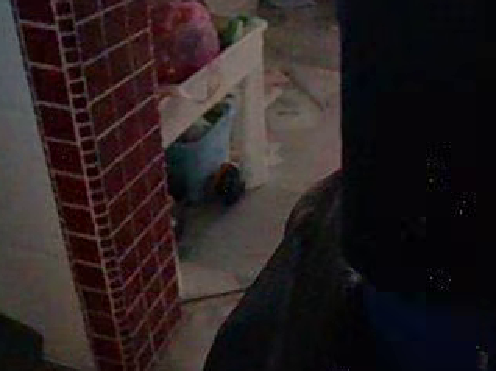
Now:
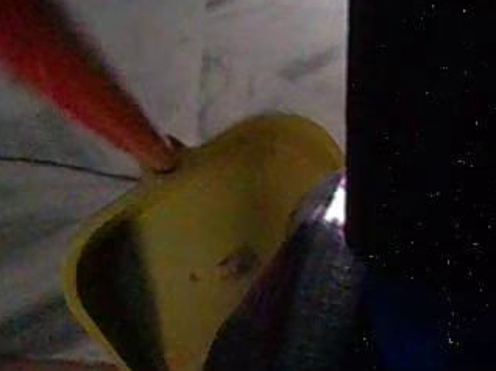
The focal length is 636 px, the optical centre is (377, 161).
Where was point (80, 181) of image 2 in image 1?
hidden
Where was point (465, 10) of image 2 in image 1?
moved
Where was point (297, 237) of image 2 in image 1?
on the gripper
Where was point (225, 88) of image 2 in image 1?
hidden
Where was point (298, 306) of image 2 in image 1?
on the gripper
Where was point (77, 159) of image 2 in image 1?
hidden
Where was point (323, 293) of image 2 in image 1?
on the gripper
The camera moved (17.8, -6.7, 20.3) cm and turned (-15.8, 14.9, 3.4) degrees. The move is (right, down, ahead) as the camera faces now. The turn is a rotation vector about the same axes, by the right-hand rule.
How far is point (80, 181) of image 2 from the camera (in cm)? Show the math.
Same point in image 1: hidden, so can't triangulate
Estimated depth ~ 97.5 cm
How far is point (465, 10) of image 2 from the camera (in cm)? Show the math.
Same point in image 1: it moved, so can't triangulate
Estimated depth ~ 5.2 cm
